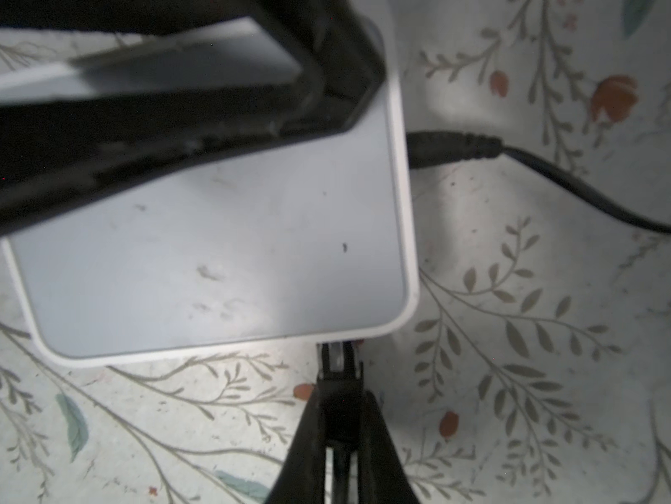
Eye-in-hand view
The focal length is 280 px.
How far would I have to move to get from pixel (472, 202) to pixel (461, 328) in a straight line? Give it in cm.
3.7
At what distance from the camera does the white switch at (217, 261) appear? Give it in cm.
7.6
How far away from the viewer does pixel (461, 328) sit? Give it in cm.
8.9
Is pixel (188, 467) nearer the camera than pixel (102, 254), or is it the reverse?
pixel (102, 254)
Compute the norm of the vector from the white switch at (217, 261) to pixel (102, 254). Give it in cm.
3.2
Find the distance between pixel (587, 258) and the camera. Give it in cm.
8.1
